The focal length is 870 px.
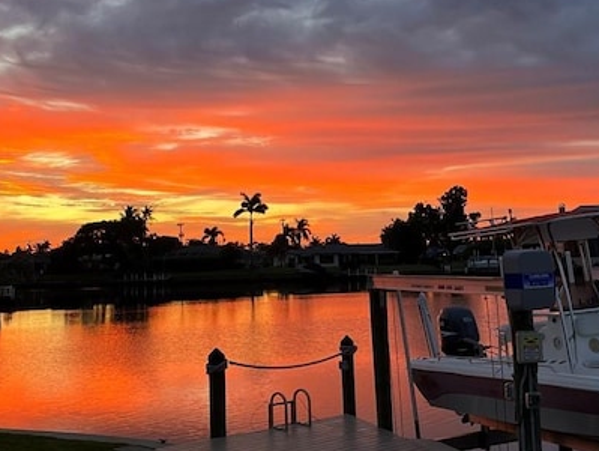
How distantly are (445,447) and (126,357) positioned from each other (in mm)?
29823

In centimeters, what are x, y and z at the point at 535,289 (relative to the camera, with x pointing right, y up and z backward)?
(323, -87, -1207)

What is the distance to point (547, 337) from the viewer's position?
16275mm

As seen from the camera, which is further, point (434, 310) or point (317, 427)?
point (434, 310)

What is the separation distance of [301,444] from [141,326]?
46.2m

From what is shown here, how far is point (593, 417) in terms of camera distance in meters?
14.2

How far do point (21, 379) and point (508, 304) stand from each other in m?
28.9

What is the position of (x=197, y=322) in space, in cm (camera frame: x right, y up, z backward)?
(-743, -702, -6327)

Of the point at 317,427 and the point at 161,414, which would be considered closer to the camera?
the point at 317,427

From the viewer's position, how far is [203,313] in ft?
240

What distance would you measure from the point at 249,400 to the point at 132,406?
3.85 meters

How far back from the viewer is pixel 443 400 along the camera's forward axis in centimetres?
1793

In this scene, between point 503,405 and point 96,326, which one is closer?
point 503,405

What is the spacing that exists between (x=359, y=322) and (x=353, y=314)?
26.1ft

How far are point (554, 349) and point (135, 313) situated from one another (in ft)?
199

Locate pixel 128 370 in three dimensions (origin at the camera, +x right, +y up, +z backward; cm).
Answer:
(-731, -617, -3719)

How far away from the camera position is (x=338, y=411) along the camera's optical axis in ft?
83.4

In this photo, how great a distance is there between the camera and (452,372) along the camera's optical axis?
57.4ft

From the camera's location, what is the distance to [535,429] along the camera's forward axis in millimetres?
12176

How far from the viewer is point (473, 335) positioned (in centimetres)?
1904

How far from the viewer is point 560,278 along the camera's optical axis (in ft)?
51.5

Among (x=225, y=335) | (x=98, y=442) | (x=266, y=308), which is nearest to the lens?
(x=98, y=442)

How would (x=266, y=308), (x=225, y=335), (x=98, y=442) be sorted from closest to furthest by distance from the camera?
(x=98, y=442), (x=225, y=335), (x=266, y=308)
